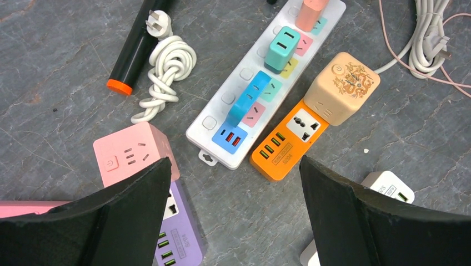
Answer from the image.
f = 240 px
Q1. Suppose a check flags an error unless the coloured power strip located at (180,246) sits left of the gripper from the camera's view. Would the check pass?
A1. Yes

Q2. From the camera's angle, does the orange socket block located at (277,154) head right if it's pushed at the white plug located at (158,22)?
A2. No

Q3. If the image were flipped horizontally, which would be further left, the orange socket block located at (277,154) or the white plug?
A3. The orange socket block

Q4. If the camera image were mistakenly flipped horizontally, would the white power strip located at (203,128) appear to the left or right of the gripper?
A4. Right

